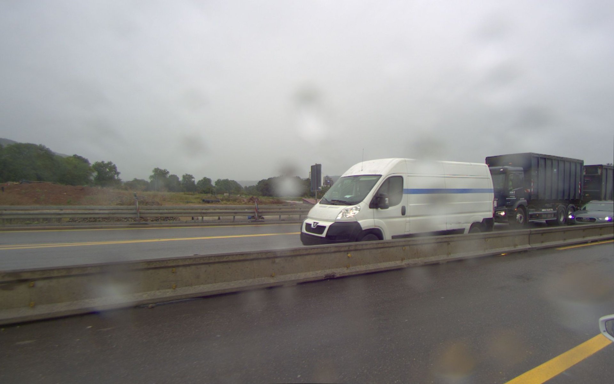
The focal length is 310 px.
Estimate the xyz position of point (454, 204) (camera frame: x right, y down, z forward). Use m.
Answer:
(3.98, 0.26, 8.64)

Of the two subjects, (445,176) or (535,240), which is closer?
(445,176)

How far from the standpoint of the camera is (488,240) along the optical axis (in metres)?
8.32

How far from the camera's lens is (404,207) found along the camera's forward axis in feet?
25.2

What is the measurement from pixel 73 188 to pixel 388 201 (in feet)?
259

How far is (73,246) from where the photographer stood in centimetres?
837

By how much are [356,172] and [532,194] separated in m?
13.1

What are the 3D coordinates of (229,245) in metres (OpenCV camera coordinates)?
(-2.26, 1.39, 8.86)

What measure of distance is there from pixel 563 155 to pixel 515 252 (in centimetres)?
1398

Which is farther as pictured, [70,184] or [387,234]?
[70,184]

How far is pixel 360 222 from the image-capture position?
7386 millimetres

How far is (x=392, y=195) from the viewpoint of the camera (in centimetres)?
754

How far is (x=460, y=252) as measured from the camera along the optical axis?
7.64 metres

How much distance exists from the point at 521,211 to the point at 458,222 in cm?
1033

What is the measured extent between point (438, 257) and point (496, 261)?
1.65 m

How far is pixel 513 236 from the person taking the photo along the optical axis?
891cm

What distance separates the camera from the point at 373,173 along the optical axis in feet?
27.3

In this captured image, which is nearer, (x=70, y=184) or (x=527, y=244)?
(x=527, y=244)

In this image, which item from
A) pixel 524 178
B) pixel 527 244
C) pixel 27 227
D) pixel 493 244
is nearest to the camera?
pixel 493 244

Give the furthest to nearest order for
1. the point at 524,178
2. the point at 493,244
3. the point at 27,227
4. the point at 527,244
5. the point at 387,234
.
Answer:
the point at 524,178, the point at 27,227, the point at 527,244, the point at 493,244, the point at 387,234

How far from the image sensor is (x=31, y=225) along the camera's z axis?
12.8 metres

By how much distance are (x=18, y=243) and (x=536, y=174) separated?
859 inches

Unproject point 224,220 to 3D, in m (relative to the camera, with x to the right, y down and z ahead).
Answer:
(-4.45, 1.31, 16.58)
